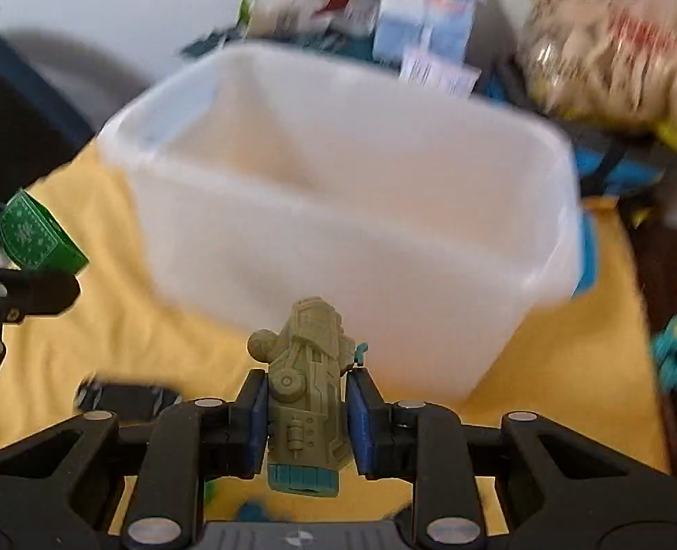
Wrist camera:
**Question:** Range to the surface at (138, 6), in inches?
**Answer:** 26.3

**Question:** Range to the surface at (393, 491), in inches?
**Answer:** 10.4

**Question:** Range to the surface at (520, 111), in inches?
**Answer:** 16.9

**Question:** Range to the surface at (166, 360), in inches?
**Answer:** 11.6

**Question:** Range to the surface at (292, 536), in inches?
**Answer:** 2.3

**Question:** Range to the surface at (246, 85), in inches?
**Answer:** 13.5

